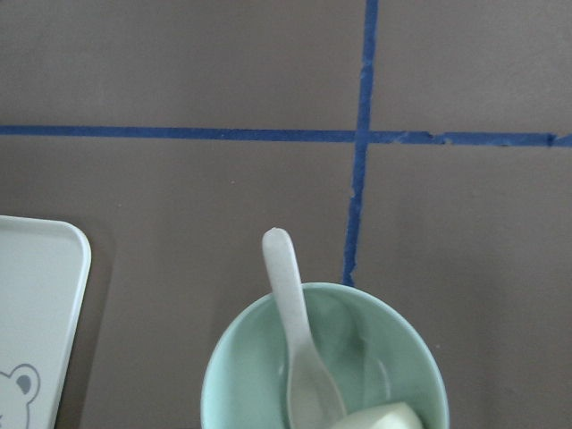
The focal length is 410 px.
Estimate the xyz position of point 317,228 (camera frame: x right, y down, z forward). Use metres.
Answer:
(0.023, 0.011, 0.308)

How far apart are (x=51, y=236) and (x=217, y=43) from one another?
8.79 inches

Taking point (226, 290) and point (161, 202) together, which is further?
point (161, 202)

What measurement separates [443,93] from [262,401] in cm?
25.4

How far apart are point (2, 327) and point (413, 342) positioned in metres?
0.338

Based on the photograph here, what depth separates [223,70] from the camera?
1.173 ft

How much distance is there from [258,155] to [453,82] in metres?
0.157

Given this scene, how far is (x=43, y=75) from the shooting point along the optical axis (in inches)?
16.02

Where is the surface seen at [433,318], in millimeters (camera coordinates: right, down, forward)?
(98, 71, 277)

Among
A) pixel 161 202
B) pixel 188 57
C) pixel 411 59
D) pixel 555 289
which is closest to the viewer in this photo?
pixel 555 289

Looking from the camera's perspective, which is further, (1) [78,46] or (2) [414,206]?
(1) [78,46]

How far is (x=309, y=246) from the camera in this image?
307 mm

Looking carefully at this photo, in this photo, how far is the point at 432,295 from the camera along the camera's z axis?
0.280m

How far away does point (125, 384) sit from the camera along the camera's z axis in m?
0.318

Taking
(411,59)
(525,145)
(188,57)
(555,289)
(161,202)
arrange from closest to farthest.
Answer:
(555,289), (525,145), (411,59), (161,202), (188,57)

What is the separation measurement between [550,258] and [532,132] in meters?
0.088

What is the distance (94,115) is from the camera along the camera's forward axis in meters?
0.380

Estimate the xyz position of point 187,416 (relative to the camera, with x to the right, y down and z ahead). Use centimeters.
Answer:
(-7.3, 14.9, 30.2)

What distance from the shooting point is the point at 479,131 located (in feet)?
0.969

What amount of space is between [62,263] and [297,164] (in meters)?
0.217

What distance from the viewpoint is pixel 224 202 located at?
13.01 inches

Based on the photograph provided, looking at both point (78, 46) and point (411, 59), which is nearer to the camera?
point (411, 59)

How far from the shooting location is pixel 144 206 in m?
0.347
